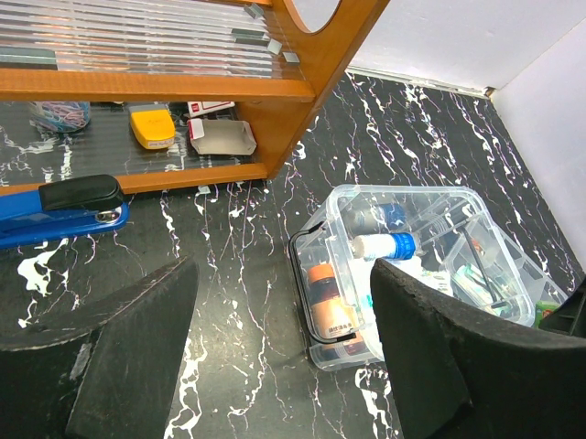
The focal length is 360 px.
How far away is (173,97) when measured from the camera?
10.84 inches

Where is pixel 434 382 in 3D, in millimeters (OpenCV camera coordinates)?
(35, 38, 84)

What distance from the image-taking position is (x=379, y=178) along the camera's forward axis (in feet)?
1.805

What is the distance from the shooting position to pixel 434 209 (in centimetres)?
43.5

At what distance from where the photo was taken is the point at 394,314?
115 millimetres

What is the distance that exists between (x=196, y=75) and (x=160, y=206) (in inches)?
6.32

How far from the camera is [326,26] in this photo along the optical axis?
304mm

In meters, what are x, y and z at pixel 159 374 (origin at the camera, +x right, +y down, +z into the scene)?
(-0.038, 0.046, 0.107)

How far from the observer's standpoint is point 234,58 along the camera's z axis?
0.324 meters

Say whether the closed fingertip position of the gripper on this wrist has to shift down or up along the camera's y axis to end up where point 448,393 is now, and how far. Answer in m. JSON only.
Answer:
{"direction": "down", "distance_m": 0.018}

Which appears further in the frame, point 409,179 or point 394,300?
point 409,179

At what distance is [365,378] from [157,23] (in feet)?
1.347

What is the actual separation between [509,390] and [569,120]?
2.896 ft

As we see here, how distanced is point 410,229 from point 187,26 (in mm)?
356

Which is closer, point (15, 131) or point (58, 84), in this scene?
point (58, 84)

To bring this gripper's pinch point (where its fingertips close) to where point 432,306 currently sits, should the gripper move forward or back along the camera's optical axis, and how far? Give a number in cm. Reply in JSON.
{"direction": "back", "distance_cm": 5.8}

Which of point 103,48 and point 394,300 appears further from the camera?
point 103,48

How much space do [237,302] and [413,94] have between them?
1.799ft

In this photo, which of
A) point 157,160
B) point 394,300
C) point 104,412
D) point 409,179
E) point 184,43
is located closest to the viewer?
point 104,412

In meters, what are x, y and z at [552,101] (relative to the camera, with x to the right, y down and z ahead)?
(0.560, -0.255, 0.746)

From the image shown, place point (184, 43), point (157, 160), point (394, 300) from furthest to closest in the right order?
point (157, 160) > point (184, 43) > point (394, 300)

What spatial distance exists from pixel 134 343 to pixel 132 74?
240 mm

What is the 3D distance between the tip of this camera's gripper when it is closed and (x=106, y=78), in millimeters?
206

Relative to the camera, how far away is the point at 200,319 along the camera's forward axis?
35.9 cm

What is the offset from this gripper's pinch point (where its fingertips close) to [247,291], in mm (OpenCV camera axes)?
(-40, 56, 242)

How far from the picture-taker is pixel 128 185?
367 millimetres

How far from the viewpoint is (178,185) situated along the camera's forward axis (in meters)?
0.394
